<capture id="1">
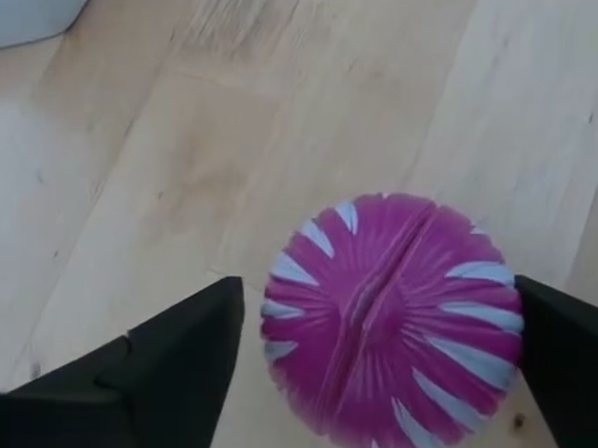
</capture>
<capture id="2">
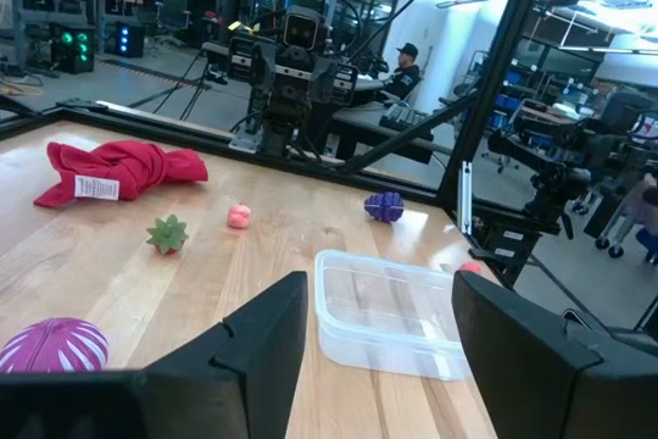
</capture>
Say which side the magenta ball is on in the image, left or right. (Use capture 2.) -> left
